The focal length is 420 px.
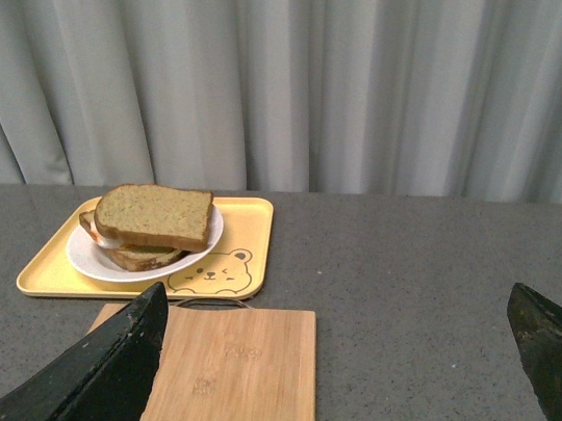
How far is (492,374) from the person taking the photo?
0.40 metres

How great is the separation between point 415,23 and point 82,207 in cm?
60.0

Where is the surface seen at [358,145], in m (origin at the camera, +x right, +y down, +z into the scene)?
(0.128, -0.109, 0.680)

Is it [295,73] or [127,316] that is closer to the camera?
[127,316]

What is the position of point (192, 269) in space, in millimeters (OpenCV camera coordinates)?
(-116, 77, 548)

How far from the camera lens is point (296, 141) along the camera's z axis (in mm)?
679

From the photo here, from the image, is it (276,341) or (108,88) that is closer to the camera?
(276,341)

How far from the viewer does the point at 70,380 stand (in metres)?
0.07

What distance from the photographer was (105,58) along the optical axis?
2.008 ft

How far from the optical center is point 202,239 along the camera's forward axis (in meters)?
0.51

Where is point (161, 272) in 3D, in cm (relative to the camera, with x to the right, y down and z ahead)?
(-14.3, 7.5, 50.6)

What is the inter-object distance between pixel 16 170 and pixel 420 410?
765 mm

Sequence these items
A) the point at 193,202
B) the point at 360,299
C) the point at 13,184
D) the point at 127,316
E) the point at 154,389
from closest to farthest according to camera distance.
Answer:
the point at 127,316 → the point at 154,389 → the point at 360,299 → the point at 193,202 → the point at 13,184

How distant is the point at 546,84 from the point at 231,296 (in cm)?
54.6

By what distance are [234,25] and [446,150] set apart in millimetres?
386

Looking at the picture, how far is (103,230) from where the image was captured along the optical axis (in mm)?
503

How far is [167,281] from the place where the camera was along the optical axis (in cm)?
53.0

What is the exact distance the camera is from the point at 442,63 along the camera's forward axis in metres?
0.61

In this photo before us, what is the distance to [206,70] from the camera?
616mm

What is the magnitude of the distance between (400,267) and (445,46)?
33.2 cm

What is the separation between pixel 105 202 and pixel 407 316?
1.266 ft

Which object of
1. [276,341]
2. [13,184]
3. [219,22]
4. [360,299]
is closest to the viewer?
[276,341]

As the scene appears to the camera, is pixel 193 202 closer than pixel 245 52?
Yes
